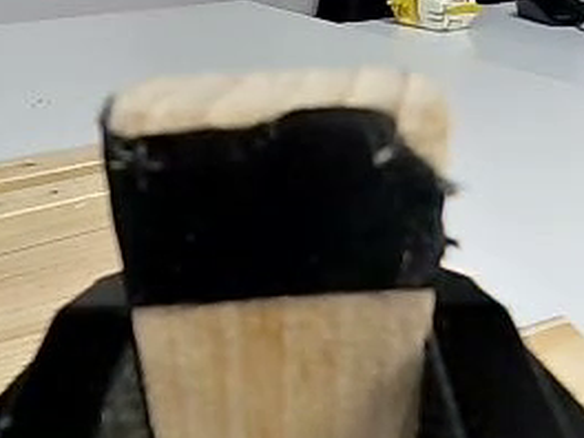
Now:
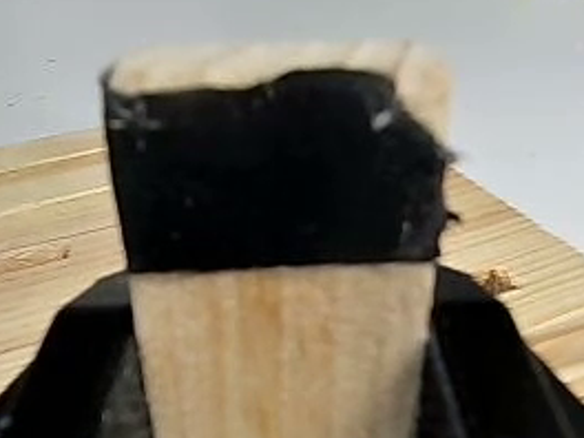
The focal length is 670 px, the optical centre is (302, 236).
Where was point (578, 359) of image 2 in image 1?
hidden
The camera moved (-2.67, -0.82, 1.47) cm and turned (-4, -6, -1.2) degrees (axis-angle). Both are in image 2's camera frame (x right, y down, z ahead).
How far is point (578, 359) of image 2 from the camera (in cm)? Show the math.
In image 1: hidden, so can't triangulate
Depth ≈ 19.5 cm
